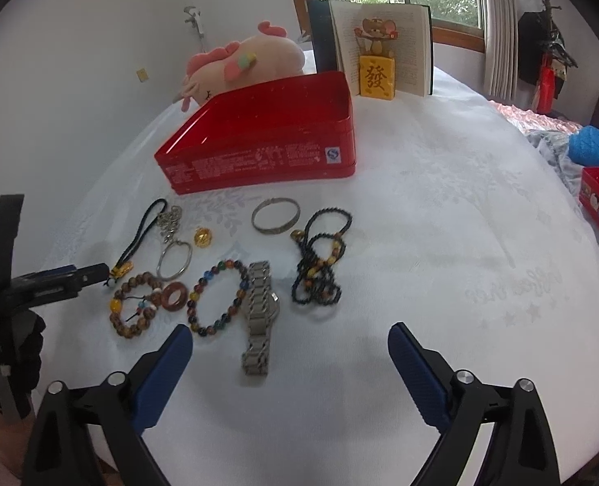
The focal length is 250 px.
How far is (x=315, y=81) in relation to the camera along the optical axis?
1.225ft

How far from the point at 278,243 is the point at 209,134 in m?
0.300

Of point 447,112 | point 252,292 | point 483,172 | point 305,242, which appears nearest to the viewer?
point 252,292

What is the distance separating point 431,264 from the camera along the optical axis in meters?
0.181

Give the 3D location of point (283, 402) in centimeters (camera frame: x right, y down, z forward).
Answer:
(-1.0, 10.3, 13.9)

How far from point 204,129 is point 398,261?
1.248 ft

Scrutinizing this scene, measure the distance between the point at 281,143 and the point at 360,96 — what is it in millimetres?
305

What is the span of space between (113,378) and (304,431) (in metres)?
0.119

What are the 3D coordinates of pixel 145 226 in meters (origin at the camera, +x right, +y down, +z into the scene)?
(-0.206, -0.024, 0.292)

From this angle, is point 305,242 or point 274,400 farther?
point 305,242

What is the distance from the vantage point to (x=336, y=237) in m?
0.213

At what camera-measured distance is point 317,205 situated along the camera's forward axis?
0.248 m

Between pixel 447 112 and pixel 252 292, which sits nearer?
pixel 252 292

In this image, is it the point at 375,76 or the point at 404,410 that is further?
the point at 375,76

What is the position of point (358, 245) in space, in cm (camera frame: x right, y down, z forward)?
(5.0, 0.2, 20.7)

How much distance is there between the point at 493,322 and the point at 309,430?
0.150 meters

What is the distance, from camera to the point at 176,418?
0.137 metres

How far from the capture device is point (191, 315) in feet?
0.625

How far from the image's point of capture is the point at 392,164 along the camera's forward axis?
10.57 inches

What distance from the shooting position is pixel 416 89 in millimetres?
412

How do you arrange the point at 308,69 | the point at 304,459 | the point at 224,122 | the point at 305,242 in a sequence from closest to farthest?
the point at 304,459 < the point at 305,242 < the point at 224,122 < the point at 308,69

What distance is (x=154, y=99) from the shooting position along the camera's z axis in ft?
4.189

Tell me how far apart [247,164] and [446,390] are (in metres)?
0.270
